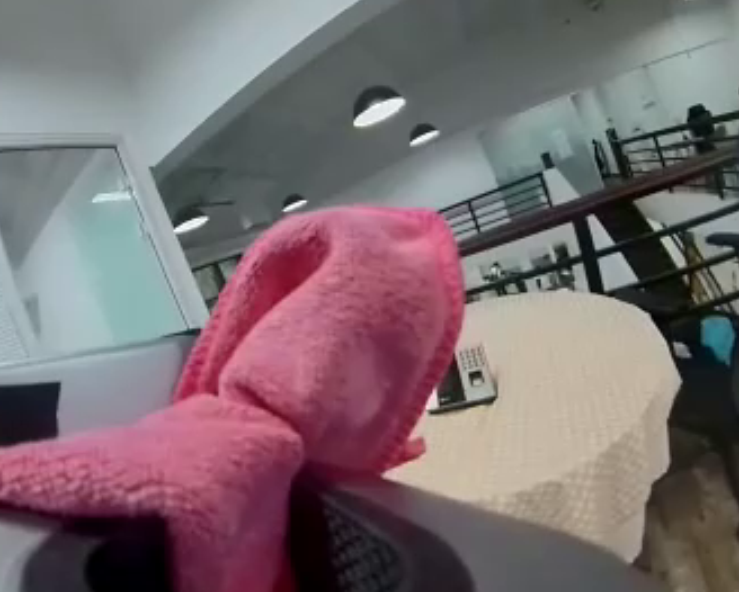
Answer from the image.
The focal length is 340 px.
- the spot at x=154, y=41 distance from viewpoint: 175 cm
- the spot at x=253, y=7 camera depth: 151 cm
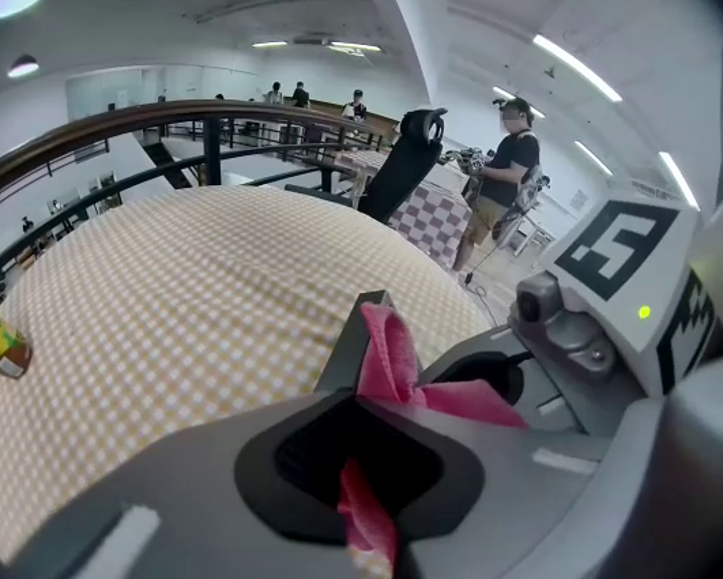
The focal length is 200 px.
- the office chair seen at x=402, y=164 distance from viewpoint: 87 cm
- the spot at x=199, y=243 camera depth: 30 cm
